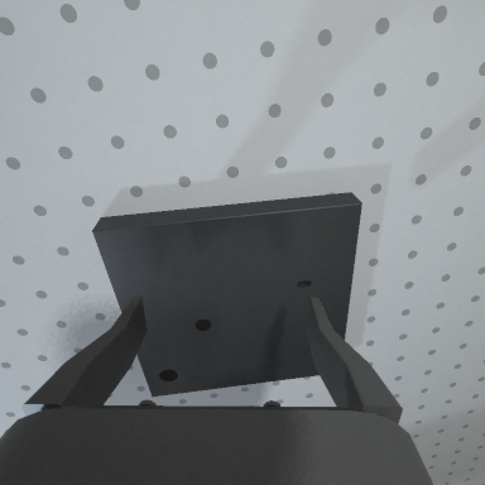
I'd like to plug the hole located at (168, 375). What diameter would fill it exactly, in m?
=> 0.013 m.
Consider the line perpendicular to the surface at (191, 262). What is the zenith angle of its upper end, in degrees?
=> 0°.
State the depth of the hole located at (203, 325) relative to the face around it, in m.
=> 0.009 m.
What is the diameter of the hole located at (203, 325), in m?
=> 0.010 m.
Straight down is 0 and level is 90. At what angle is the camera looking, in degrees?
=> 31°.
